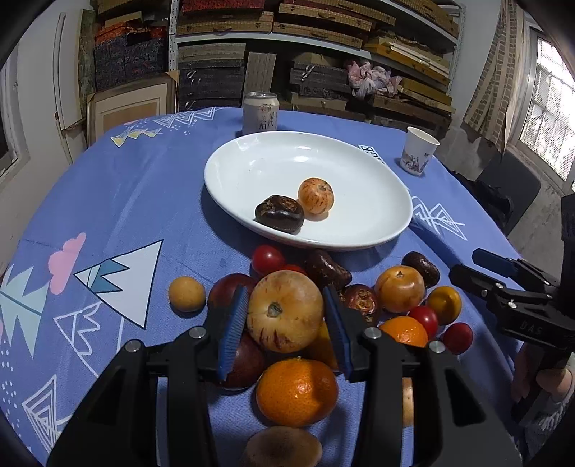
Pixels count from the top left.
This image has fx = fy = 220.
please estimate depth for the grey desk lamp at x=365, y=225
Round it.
This image doesn't seem to have a grey desk lamp in it.
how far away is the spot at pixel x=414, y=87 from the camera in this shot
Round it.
roughly 102 centimetres
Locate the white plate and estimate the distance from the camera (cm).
x=252, y=169, 29 centimetres
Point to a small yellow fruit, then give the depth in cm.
x=187, y=294, 14 centimetres
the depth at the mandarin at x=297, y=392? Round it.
roughly 9 centimetres
